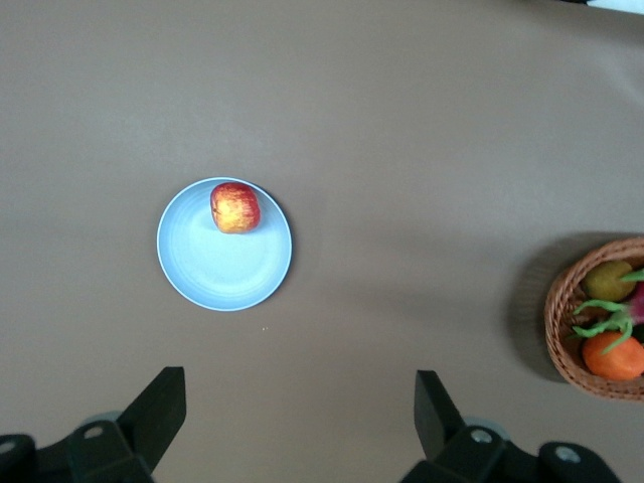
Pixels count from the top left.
**Question:** How far into the scene is pixel (25, 95), counting from the camera?
**Answer:** The estimated depth of pixel (25, 95) from the camera is 568 millimeters.

**Question:** How far into the scene is pixel (51, 266), counting from the camera?
**Answer:** The estimated depth of pixel (51, 266) from the camera is 606 millimeters.

**Question:** How far into the scene is pixel (99, 464), counting from the camera?
**Answer:** The estimated depth of pixel (99, 464) from the camera is 88 millimeters.

**Question:** How far into the scene is pixel (583, 260), counting from the camera?
**Answer:** The estimated depth of pixel (583, 260) from the camera is 540 millimeters.

